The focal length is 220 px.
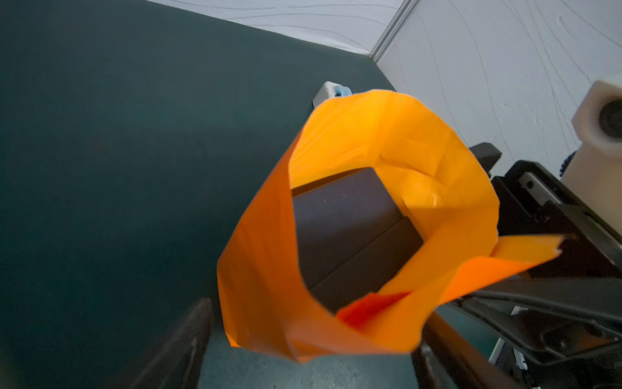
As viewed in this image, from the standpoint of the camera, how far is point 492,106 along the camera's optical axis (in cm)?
55.5

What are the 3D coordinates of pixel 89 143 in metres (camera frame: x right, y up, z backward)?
(-0.228, 0.045, -0.226)

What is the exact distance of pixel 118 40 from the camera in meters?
0.305

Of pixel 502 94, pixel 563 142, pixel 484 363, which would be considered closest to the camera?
pixel 484 363

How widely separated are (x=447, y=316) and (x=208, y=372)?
1.087 feet

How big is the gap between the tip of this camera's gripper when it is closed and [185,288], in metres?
0.162

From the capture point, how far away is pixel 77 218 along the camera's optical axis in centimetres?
19.3

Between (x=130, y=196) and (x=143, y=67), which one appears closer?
(x=130, y=196)

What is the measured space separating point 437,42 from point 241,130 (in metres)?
0.643

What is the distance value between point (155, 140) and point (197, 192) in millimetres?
79

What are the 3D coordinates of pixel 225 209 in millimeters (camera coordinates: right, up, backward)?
(-97, -22, -257)

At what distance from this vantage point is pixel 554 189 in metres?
0.160

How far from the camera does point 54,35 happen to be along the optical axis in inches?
10.50

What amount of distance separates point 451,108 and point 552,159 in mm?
250

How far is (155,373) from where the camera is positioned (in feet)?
0.204

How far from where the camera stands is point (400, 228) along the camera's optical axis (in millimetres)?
174

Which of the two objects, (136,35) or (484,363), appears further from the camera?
(136,35)

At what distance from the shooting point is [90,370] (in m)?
0.156

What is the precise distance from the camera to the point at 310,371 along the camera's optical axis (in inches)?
8.46

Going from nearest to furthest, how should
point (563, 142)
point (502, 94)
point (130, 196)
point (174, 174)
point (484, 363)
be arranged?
point (484, 363), point (130, 196), point (174, 174), point (563, 142), point (502, 94)

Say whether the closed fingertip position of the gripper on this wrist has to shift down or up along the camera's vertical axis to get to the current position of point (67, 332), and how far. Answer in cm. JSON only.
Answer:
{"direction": "down", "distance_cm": 4.8}

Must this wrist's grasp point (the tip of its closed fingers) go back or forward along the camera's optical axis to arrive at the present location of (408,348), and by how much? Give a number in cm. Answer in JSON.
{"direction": "back", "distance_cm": 2.7}

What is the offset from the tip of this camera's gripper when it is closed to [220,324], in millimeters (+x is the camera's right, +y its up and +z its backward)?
(-82, -67, -106)

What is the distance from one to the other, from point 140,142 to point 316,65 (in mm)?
426

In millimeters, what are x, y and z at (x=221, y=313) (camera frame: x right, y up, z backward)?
(-82, -109, -205)

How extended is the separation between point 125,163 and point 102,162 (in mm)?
18

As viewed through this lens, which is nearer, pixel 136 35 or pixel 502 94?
pixel 136 35
